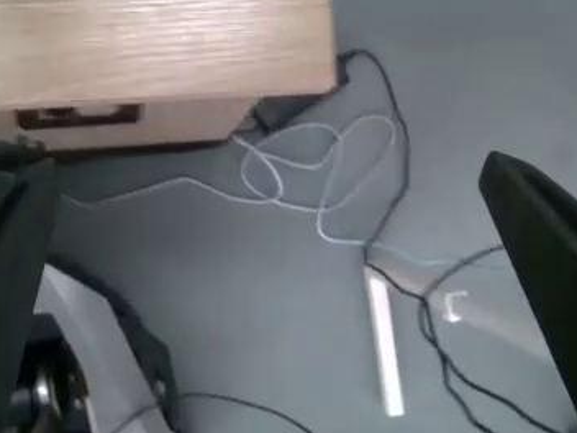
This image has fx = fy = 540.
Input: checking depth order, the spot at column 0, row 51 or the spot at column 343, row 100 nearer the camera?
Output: the spot at column 0, row 51
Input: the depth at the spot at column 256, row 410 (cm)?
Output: 114.2 cm
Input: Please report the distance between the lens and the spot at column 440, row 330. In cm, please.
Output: 123.1 cm
